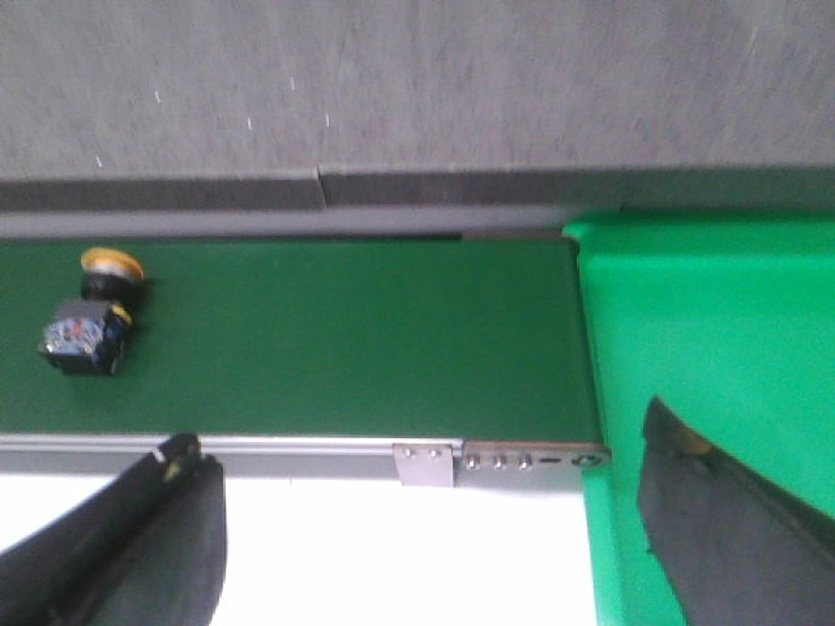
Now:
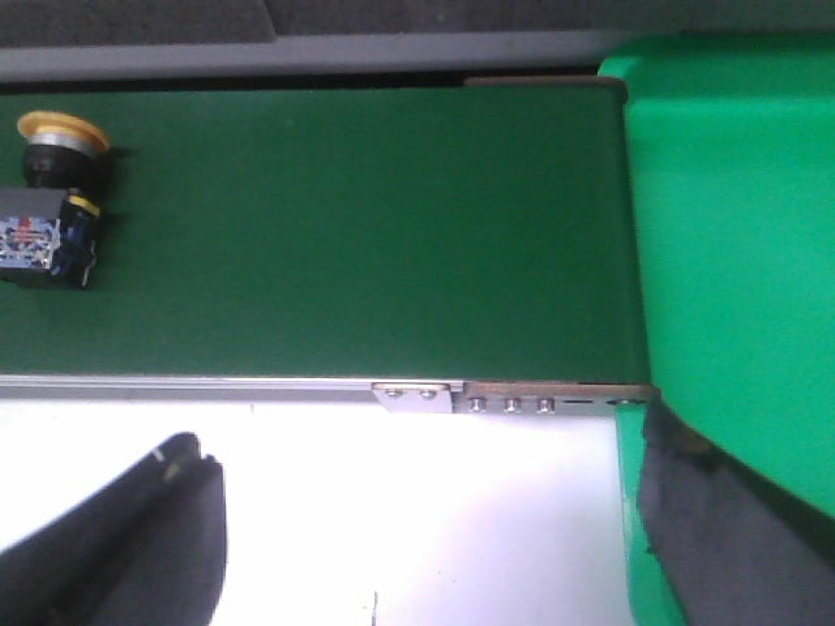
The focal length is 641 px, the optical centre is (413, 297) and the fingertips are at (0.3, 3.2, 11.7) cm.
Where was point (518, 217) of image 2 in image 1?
[499, 325]
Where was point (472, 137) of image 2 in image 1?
[466, 272]
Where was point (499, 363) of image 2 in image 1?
[487, 428]
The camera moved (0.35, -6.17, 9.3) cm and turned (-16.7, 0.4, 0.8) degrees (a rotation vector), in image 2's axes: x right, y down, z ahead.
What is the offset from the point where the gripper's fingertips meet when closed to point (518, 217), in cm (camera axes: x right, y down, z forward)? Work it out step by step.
In image 1: (499, 325)
Lens distortion: small
Without the rotation = (499, 325) rotated by (16.7, -0.4, -0.8) degrees = (496, 134)
Disparity in y = 134 - 217 = -83 px
Pixels from centre = 134 - 297 = -163 px
Depth = (focal length · move down - pixels from centre · move ahead) / disparity = (641 · (-6.17) - (-163) · 9.3) / (-83) = (-3954.97 - (-1515.9)) / (-83) = -2439.07 / (-83) = 29.4 cm
Right of the camera = (x - centre x) · depth / focal length = (518 - 413) · 29.4 / 641 = 4.8 cm
Down from the camera = (y - centre y) · depth / focal length = (217 - 297) · 29.4 / 641 = -3.7 cm
Offset = (right, down, depth) - fingertips = (4.8, -3.7, 29.4) - (0.3, 3.2, 11.7) = (4.5, -6.9, 17.7) cm
Is that point where the fingertips would close? no
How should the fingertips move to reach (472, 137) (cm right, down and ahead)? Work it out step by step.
In image 1: (466, 272)
Lens distortion: small
Without the rotation = (466, 272) rotated by (16.7, -0.4, -0.8) degrees = (463, 76)
Disparity in y = 76 - 137 = -61 px
Pixels from centre = 76 - 297 = -221 px
Depth = (focal length · move down - pixels from centre · move ahead) / disparity = (641 · (-6.17) - (-221) · 9.3) / (-61) = (-3954.97 - (-2055.3)) / (-61) = -1899.67 / (-61) = 31.1 cm
Right of the camera = (x - centre x) · depth / focal length = (472 - 413) · 31.1 / 641 = 2.9 cm
Down from the camera = (y - centre y) · depth / focal length = (137 - 297) · 31.1 / 641 = -7.8 cm
Offset = (right, down, depth) - fingertips = (2.9, -7.8, 31.1) - (0.3, 3.2, 11.7) = (2.6, -11.0, 19.4) cm
Is that point where the fingertips would close? no
